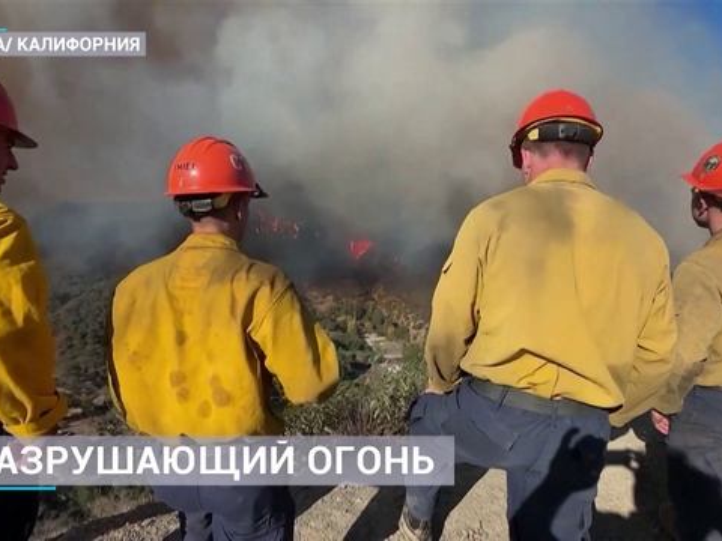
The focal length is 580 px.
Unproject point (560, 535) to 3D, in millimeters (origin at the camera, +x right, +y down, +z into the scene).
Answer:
(638, 849, 1834)

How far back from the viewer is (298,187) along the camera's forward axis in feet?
43.7

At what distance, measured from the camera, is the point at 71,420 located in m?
6.92

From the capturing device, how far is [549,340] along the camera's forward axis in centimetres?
173

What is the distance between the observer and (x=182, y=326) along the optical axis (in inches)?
66.1

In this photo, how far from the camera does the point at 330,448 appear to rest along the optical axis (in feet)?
12.3

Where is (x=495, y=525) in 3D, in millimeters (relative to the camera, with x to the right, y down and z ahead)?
(691, 1308, 2944)

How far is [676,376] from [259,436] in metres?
1.51

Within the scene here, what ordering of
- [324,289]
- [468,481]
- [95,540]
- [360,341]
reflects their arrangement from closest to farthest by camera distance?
[95,540], [468,481], [360,341], [324,289]

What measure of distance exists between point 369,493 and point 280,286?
6.28 ft

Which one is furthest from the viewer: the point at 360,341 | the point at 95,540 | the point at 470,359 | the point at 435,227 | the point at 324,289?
the point at 435,227

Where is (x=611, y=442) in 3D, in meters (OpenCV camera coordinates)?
(1.72, 1.18, 3.92)

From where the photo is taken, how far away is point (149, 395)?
174cm

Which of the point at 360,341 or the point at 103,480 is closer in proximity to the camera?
the point at 103,480

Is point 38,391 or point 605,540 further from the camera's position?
point 605,540

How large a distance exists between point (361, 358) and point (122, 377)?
5504mm

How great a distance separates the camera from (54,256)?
10.3 metres

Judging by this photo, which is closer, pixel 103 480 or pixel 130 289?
pixel 130 289

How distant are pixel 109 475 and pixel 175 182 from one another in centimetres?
198

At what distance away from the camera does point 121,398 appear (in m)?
1.81

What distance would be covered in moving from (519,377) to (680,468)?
1.05m

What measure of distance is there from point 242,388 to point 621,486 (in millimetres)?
2688

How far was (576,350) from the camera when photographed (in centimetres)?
173
